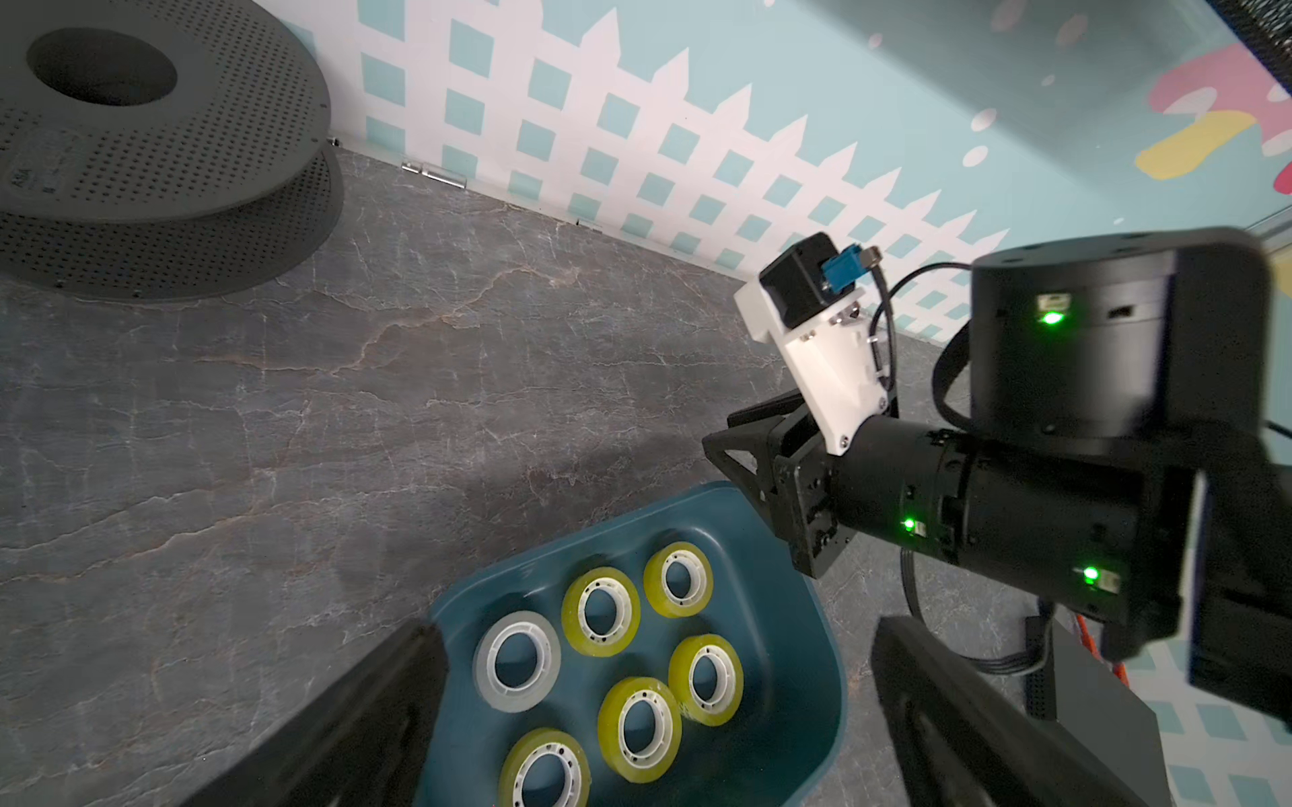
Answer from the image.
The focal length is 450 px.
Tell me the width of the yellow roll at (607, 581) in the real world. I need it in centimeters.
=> 5.0 cm wide.
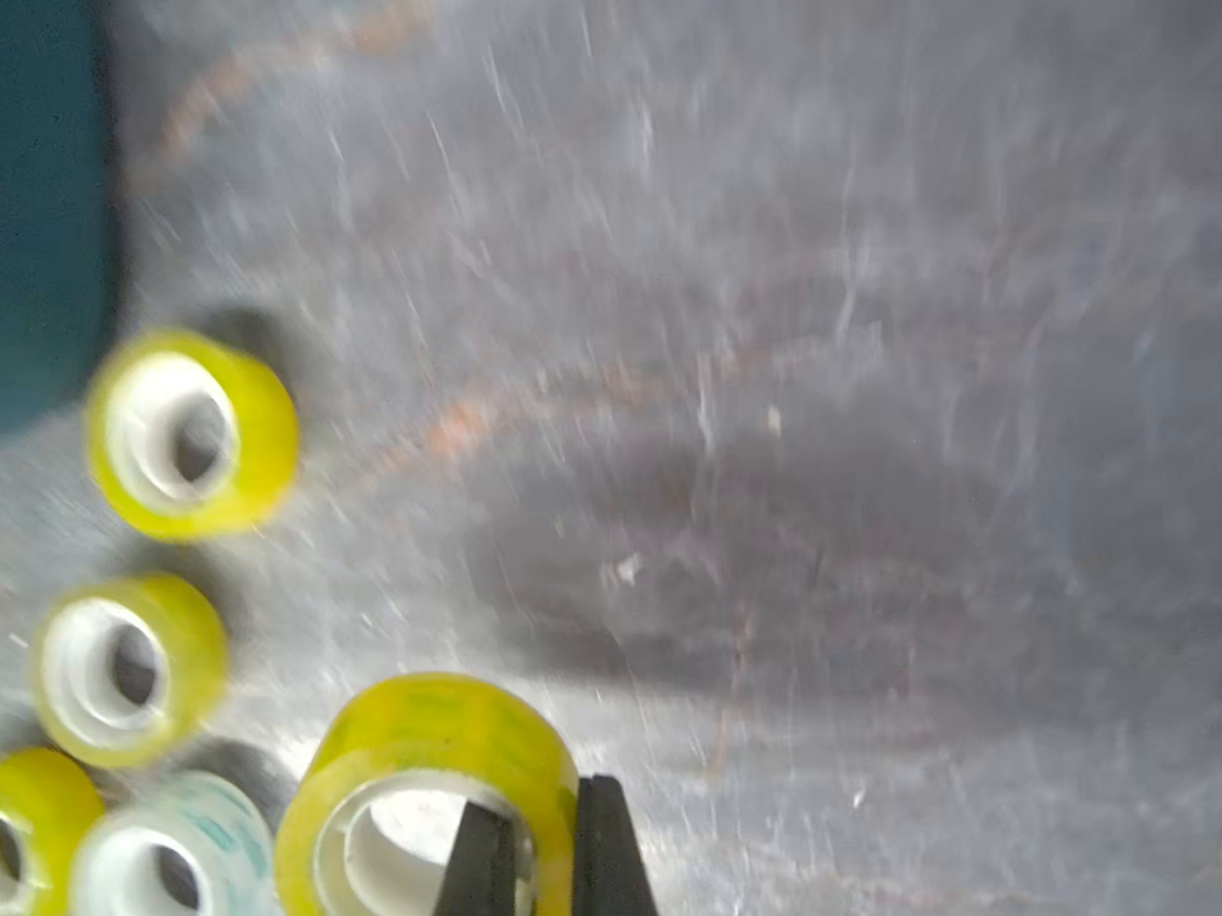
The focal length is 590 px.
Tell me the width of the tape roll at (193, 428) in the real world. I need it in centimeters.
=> 5.2 cm wide.
